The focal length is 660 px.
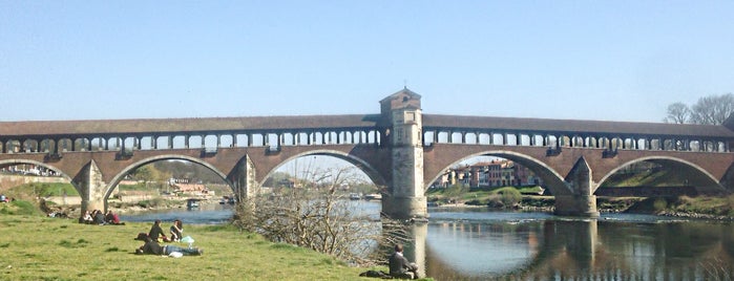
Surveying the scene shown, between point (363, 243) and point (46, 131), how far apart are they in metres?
33.8

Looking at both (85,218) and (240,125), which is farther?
(240,125)

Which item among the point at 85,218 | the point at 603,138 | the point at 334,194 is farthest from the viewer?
the point at 603,138

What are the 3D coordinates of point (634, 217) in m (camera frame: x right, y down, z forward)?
(20.81, 6.00, 51.44)

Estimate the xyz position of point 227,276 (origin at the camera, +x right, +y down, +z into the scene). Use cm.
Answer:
(-237, 230, 1121)

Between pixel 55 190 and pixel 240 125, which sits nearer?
pixel 240 125

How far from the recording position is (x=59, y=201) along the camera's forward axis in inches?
2422

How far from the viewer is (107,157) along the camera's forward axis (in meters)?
47.4

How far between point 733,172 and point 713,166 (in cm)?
212

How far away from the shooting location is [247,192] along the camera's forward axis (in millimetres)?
45969

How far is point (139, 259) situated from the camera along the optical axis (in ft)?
42.5

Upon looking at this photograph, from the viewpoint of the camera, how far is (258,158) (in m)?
48.0

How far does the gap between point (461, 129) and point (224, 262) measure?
39.4m

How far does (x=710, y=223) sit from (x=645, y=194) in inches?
749

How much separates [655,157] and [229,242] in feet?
151

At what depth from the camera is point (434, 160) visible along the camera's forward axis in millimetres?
50438

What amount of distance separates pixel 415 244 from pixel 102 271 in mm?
21132

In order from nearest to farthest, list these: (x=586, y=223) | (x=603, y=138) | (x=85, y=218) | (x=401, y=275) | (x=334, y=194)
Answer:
(x=401, y=275)
(x=334, y=194)
(x=85, y=218)
(x=586, y=223)
(x=603, y=138)

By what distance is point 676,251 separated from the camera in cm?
2841

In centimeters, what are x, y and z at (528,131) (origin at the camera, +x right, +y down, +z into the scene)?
(1286, -71, 5262)

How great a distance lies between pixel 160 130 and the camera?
47.4 metres

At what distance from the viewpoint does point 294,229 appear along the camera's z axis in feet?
64.9
